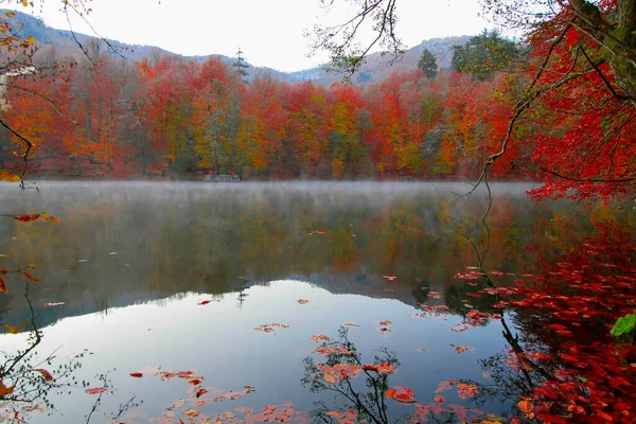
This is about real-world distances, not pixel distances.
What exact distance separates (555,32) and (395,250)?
6.51m

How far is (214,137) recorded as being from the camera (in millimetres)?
47156

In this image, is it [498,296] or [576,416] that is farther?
[498,296]

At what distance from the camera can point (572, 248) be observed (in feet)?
37.6

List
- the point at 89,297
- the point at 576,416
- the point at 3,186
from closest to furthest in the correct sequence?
1. the point at 576,416
2. the point at 89,297
3. the point at 3,186

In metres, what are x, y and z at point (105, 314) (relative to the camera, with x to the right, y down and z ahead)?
(-3.42, 1.64, 6.39)

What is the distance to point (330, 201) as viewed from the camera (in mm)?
27312

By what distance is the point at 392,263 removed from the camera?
10141mm

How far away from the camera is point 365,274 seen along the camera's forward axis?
9172 millimetres

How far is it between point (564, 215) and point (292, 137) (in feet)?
136

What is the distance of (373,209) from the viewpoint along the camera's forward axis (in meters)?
22.8

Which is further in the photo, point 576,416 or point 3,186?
point 3,186

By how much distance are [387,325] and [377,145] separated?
2319 inches

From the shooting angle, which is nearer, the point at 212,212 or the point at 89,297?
the point at 89,297

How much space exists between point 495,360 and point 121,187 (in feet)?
133

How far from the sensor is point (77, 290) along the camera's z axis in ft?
24.5

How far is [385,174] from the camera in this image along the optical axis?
6316 centimetres

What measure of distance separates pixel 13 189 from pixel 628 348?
41.8 m

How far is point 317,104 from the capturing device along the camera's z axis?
58.1 meters

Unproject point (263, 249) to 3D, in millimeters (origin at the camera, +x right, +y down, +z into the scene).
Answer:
(-1602, 1104, 11664)

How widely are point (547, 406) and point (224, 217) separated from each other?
15.7 metres

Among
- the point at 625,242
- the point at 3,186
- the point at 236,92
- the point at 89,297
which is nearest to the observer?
the point at 89,297

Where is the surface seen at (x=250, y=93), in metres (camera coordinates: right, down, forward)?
(-9.31, -16.35, 54.97)
